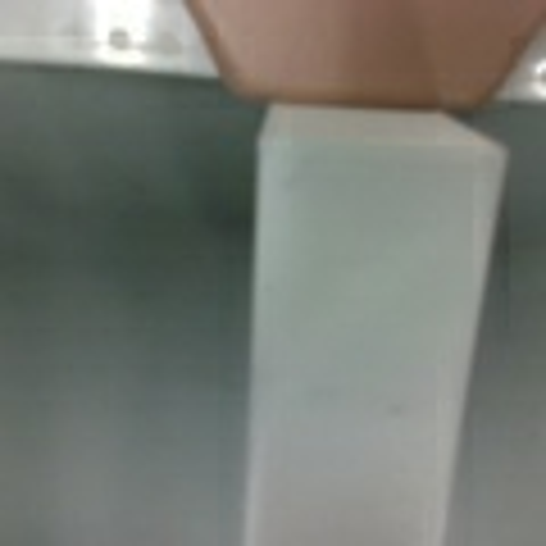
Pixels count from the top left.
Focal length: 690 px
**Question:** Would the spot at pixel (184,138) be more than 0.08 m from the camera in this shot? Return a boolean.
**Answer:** True

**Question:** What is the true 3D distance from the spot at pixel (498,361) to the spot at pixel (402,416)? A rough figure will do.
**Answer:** 0.09 m.

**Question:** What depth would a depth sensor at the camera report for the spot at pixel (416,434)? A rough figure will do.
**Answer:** 0.06 m.

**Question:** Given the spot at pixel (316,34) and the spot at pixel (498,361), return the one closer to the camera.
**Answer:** The spot at pixel (316,34).

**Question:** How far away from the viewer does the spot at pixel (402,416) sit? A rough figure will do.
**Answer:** 0.06 m.

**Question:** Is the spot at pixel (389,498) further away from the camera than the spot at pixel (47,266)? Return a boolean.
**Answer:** False

